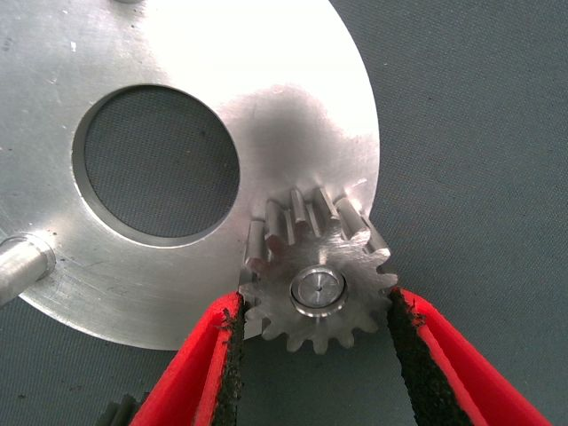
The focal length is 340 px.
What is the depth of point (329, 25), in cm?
8.9
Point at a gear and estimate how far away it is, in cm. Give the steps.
Location: (316, 253)
Edge pixels: (245, 260), (393, 284)
Size in pixels = sqrt((393 - 245)^2 + (284 - 260)^2) = 150 px
Physical size: about 3.8 cm
Depth = focal length * physical size / size in pixels = 340 * 3.8 / 150 = 8.6 cm
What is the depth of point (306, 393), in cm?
14.9
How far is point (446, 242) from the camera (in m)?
0.123
